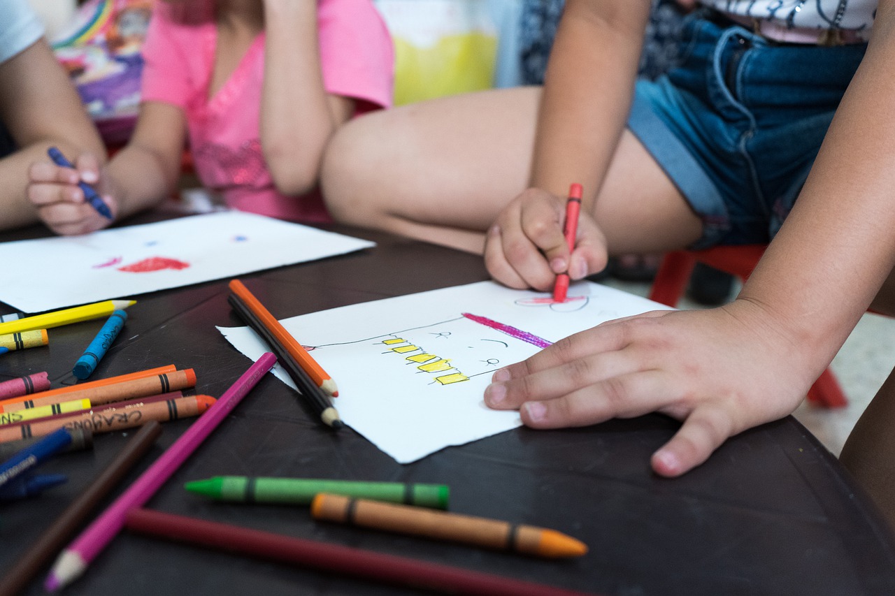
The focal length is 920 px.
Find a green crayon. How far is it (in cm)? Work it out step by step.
Position in the image: (316, 487)
Edge pixels: (184, 485), (447, 494)
Size in the image = sqrt((447 - 184)^2 + (494 - 485)^2) = 263 px
Actual size: about 9.1 cm
Depth = focal length * actual size / size in the image = 920 * 9.1 / 263 = 31.8 cm
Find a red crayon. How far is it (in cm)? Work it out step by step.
Position in the image: (569, 237)
Edge pixels: (559, 302), (576, 184)
Size in the image = sqrt((576 - 559)^2 + (302 - 184)^2) = 119 px
Actual size: about 7.2 cm
Depth = focal length * actual size / size in the image = 920 * 7.2 / 119 = 55.7 cm
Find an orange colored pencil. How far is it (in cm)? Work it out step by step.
Position in the image: (285, 339)
Edge pixels: (231, 280), (338, 395)
Size in the image = sqrt((338 - 231)^2 + (395 - 280)^2) = 157 px
Actual size: about 7.2 cm
Depth = focal length * actual size / size in the image = 920 * 7.2 / 157 = 42.2 cm
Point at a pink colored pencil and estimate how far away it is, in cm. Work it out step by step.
Position in the image: (149, 481)
Edge pixels: (45, 588), (273, 355)
Size in the image = sqrt((273 - 45)^2 + (588 - 355)^2) = 326 px
Actual size: about 11.4 cm
Depth = focal length * actual size / size in the image = 920 * 11.4 / 326 = 32.2 cm
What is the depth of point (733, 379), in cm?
38.8
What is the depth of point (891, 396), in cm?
46.9
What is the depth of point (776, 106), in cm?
65.7
